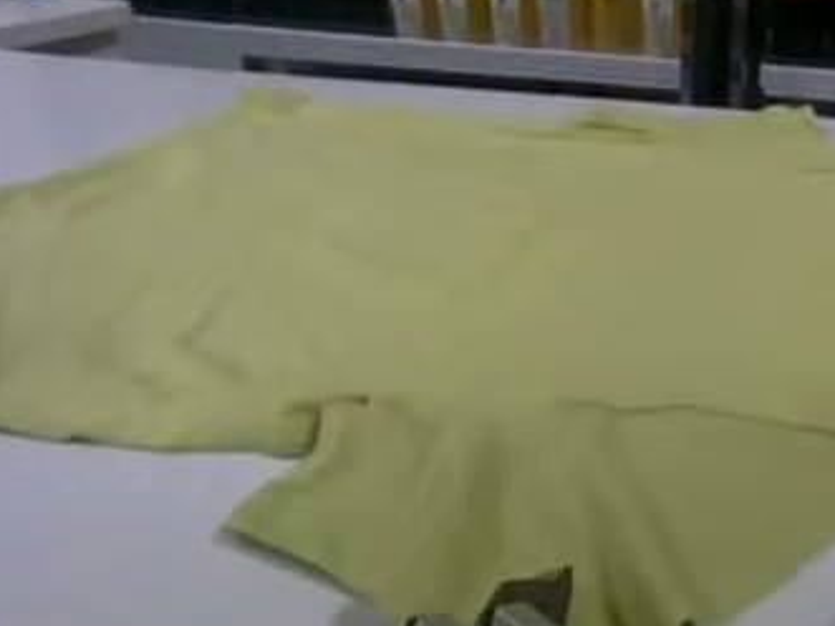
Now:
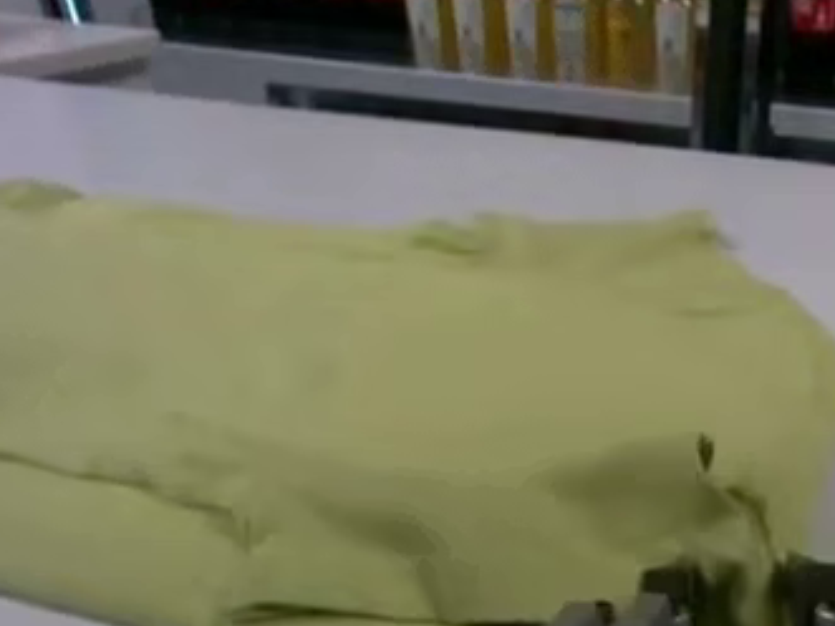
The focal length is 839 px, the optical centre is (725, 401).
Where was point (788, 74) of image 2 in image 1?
[777, 33]
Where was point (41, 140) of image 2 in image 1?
[15, 109]
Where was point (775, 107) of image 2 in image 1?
[765, 67]
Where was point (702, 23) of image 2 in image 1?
out of view
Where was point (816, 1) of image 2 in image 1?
out of view
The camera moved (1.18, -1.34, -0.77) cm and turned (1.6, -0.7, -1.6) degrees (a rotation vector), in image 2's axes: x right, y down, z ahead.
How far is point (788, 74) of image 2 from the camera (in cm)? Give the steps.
Same point in image 1: (777, 33)
Lens distortion: small
Corrected for the turn = (777, 33) rotated by (-1.6, 0.7, 1.6) degrees = (796, 62)
Parallax in y = 62 - 74 = -12 px
Pixels from centre = 62 - 401 = -339 px
Depth = (focal length × move down - pixels from centre × move ahead) / parallax = (839 × (-1.34) - (-339) × (-0.77)) / (-12) = (-1124.26 - 261.03) / (-12) = -1385.29 / (-12) = 115.4 cm
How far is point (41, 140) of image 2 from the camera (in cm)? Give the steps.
Same point in image 1: (15, 109)
Lens distortion: too large to triangulate
Depth ≈ 62.3 cm
